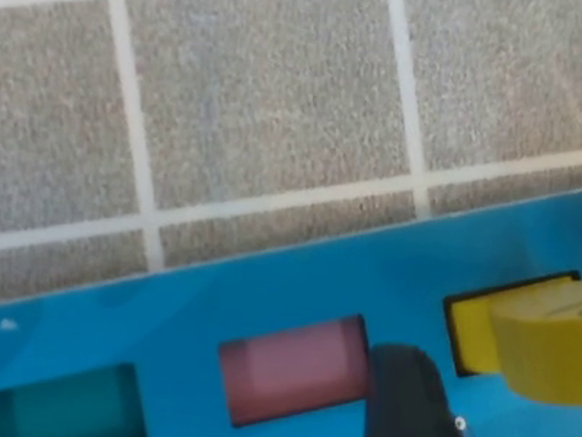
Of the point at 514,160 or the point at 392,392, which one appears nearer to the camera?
the point at 392,392

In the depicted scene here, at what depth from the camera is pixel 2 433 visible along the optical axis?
0.461 ft

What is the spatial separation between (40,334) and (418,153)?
72mm

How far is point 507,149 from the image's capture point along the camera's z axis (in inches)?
6.38

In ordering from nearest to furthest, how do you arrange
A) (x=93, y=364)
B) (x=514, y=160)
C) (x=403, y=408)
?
(x=403, y=408), (x=93, y=364), (x=514, y=160)

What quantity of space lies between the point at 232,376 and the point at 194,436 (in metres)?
0.011

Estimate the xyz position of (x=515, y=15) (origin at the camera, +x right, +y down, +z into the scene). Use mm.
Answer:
(41, -37, 163)

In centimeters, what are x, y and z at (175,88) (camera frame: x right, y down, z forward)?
(-2.0, -2.2, 15.2)

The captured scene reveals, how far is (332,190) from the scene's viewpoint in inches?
6.14

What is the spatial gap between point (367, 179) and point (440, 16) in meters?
0.033

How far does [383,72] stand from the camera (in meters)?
0.159

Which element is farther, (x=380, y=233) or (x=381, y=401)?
(x=380, y=233)

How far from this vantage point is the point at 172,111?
152mm

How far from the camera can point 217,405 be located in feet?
0.472

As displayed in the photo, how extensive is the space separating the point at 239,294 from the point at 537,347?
48 millimetres

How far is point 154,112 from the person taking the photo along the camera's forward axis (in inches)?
5.96

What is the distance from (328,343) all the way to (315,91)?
1.74 inches

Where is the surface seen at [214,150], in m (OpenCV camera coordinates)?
(-0.013, -0.012, 0.153)

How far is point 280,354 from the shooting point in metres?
0.149

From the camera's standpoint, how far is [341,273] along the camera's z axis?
0.486ft

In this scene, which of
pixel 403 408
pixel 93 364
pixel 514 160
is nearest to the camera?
pixel 403 408

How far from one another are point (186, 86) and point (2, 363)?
0.181 feet

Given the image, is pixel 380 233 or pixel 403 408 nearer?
pixel 403 408
